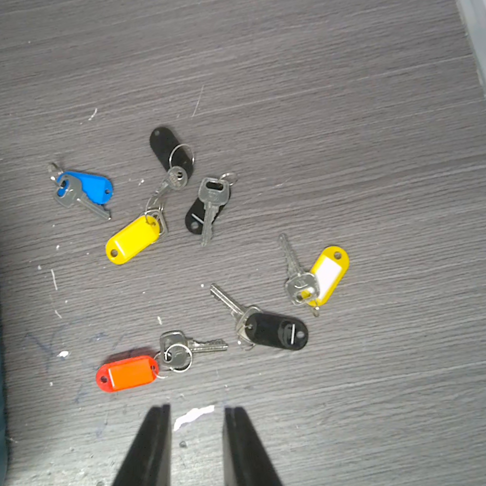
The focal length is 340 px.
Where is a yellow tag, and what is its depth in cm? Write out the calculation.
Location: (132, 238)
Opposite edges: (107, 258), (159, 221)
Apparent size = √((159 - 107)² + (258 - 221)²) = 64 px
True size ≈ 5.1 cm
Distance from the camera = focal length × true size / apparent size = 340 × 5.1 / 64 = 27.1 cm
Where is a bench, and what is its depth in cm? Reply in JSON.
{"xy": [364, 84], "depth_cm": 29.0}
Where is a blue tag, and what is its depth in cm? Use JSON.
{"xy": [85, 186], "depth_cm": 28.7}
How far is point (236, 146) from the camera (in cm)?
28.8
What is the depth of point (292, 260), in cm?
26.8
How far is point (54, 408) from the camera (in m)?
0.268
